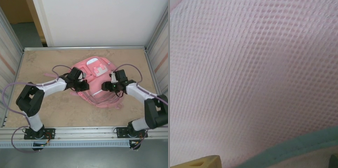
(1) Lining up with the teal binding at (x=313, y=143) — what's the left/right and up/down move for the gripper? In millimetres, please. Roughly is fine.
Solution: Right by 18 mm; up by 12 mm
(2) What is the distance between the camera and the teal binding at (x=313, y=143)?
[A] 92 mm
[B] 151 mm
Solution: A
